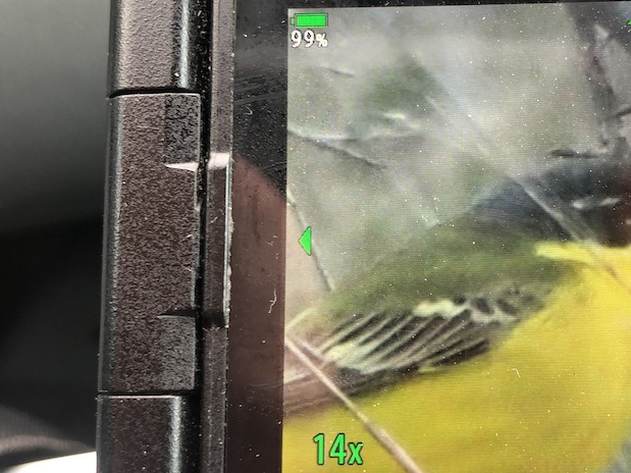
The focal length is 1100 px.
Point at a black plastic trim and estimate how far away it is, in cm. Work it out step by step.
Pixel: (151, 246)
Opposite edges: (147, 392), (156, 94)
Size in the image = √((156 - 147)² + (392 - 94)²) = 298 px
Real size ≈ 2.6 cm
Distance = focal length × real size / size in the image = 1100 × 2.6 / 298 = 9.6 cm
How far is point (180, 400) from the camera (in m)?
0.10
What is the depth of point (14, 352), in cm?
12.8
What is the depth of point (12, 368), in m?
0.13
